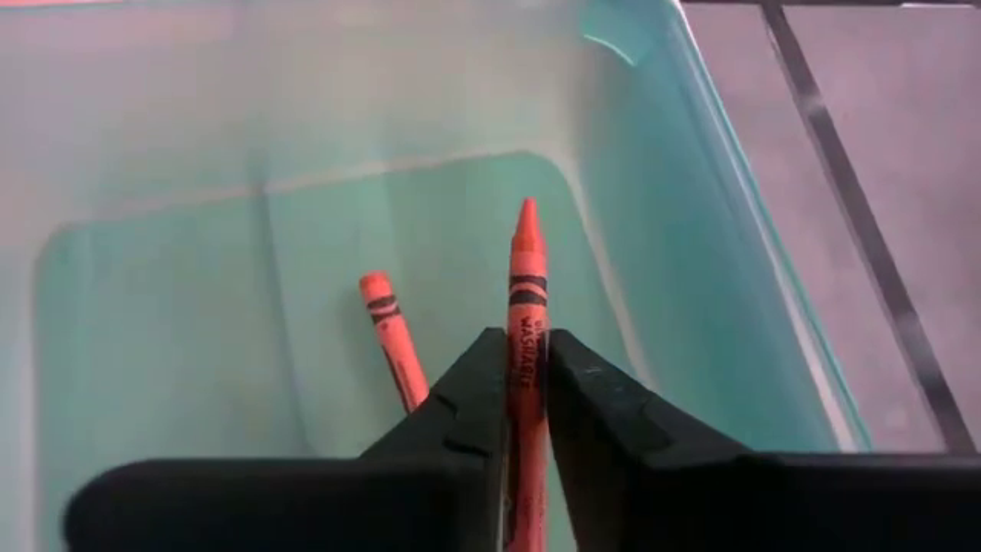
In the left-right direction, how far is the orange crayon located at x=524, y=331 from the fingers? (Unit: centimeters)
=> left 0.3 centimeters
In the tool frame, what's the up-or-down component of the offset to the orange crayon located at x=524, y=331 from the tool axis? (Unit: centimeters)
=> up 1.0 centimeters
